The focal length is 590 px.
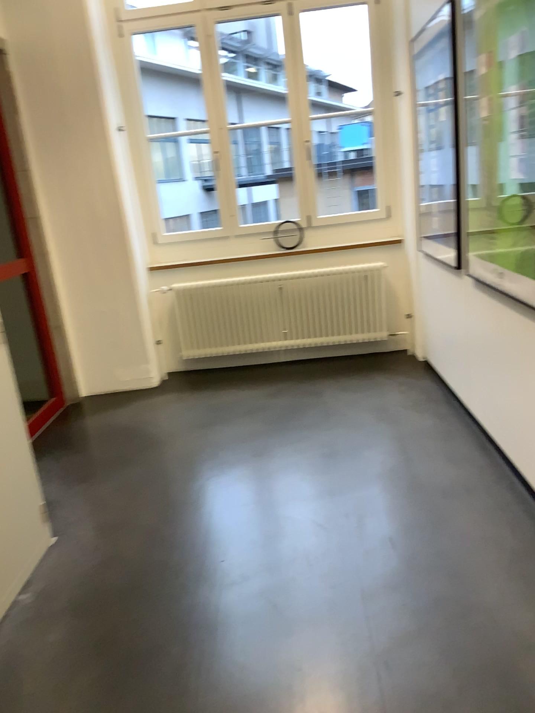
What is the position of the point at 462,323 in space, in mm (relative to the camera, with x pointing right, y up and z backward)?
(1029, 134, -3104)

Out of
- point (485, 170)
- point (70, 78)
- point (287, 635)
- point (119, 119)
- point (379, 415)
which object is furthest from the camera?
point (119, 119)

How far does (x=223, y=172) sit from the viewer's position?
455 centimetres

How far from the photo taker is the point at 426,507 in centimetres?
252

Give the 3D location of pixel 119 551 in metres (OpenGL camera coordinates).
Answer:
(-0.61, -0.84, -2.45)

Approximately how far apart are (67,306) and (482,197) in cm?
293

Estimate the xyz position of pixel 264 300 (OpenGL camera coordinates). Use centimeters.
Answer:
(-1, 37, -455)

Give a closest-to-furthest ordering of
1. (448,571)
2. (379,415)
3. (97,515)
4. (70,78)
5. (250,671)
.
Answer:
(250,671), (448,571), (97,515), (379,415), (70,78)

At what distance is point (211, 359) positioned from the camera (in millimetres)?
4691

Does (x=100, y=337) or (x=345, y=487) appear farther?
(x=100, y=337)

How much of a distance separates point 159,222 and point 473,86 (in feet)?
8.63

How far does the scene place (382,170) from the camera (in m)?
4.46

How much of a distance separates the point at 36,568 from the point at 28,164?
275 centimetres

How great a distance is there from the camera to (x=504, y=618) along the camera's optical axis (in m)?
1.88

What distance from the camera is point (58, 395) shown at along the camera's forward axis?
4.20 meters

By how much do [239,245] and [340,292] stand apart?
2.91 feet

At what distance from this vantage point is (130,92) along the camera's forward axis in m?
4.41

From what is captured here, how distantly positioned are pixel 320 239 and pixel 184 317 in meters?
1.22

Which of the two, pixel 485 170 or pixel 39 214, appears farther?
pixel 39 214

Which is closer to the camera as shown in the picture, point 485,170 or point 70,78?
point 485,170

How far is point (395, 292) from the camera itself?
4578 mm

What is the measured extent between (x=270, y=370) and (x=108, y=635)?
281 cm

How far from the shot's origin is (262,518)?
2596 millimetres
